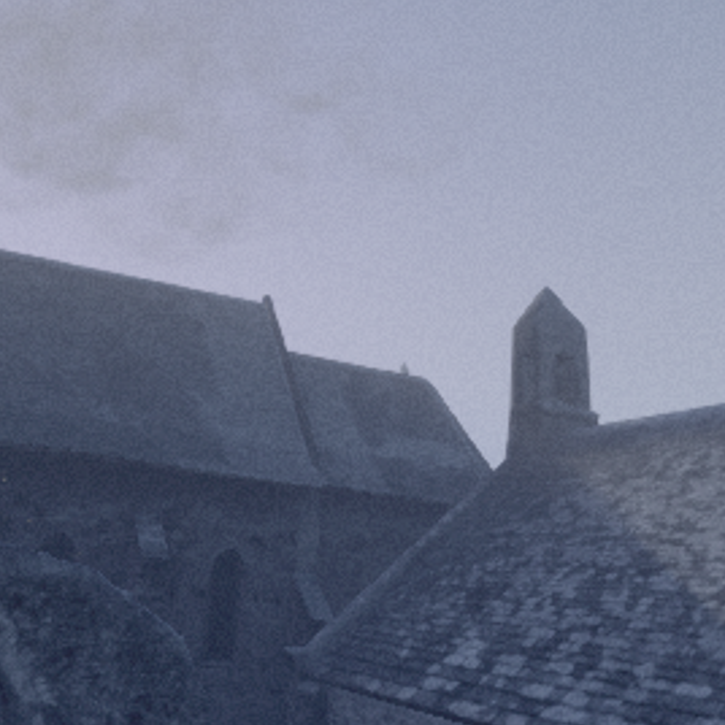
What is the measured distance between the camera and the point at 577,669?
14799 millimetres

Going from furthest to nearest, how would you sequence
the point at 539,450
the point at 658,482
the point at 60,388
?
the point at 539,450 > the point at 60,388 > the point at 658,482

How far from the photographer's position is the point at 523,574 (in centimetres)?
1851

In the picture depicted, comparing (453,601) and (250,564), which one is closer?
(453,601)

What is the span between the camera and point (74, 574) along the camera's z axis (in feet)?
51.0

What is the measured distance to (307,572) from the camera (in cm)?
2285

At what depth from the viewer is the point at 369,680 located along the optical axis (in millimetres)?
18285

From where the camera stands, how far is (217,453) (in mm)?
22348

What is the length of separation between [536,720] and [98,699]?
24.0ft

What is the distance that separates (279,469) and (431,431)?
22.4ft

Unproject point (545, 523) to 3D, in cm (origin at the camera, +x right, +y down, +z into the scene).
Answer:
(375, 339, 1998)

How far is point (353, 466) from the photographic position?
980 inches

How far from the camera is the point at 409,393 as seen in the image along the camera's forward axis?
29598mm

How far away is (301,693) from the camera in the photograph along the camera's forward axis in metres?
19.9

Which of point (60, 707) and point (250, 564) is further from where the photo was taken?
point (250, 564)

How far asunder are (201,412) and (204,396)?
67cm

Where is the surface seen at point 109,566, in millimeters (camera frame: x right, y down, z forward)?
(-6063, 4789, 20270)

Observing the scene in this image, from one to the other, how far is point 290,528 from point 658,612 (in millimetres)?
10255

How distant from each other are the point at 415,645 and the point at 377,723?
65.4 inches

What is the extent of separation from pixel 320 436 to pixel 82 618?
10864mm

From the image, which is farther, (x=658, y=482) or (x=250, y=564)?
(x=250, y=564)

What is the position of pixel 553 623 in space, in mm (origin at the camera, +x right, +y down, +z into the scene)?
(3155, 4480, 16348)

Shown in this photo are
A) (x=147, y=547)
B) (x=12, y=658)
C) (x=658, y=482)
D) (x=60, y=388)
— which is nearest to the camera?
(x=12, y=658)
